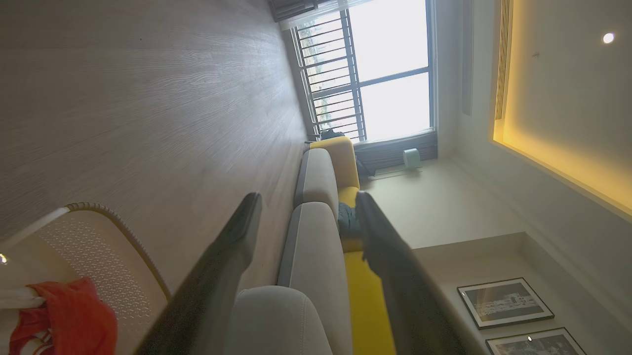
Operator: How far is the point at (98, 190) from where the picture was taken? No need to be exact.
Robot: Approx. 0.5m.
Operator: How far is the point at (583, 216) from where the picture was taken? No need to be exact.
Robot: Approx. 1.7m.
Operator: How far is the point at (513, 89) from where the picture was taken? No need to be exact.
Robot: Approx. 2.4m.
